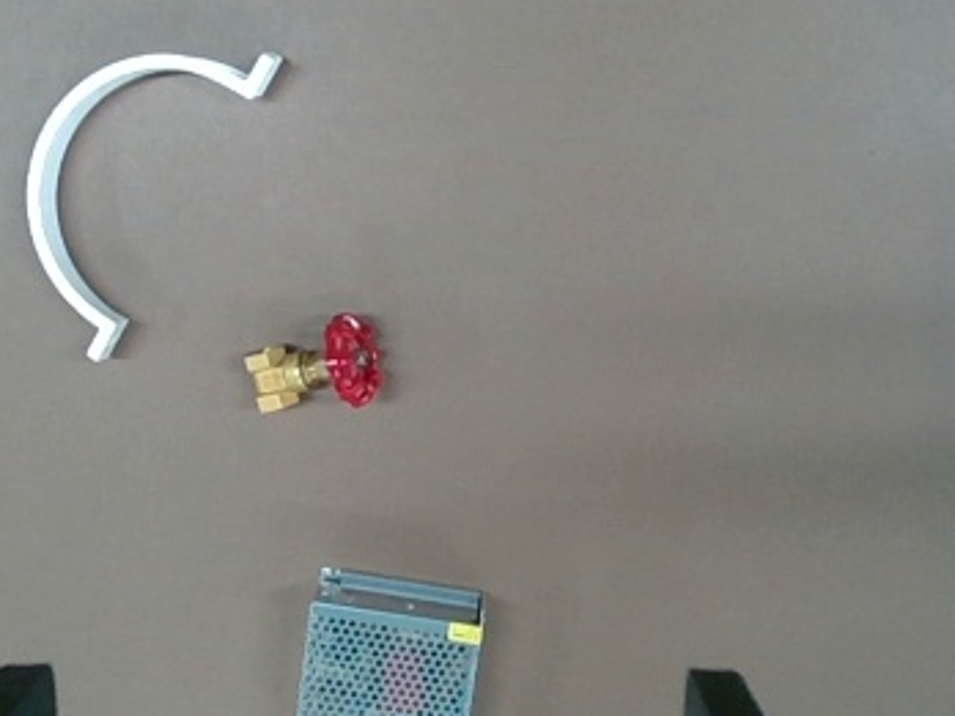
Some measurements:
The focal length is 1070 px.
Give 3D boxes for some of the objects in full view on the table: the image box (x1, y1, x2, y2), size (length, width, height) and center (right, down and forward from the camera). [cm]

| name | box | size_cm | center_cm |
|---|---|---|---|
| brass valve | [244, 313, 384, 414] | [7.3, 4.7, 4.5] | [-9.1, 0.5, 59.5] |
| white plastic hook | [27, 52, 283, 362] | [19.5, 9.8, 2.5] | [-19.8, -10.4, 58.7] |

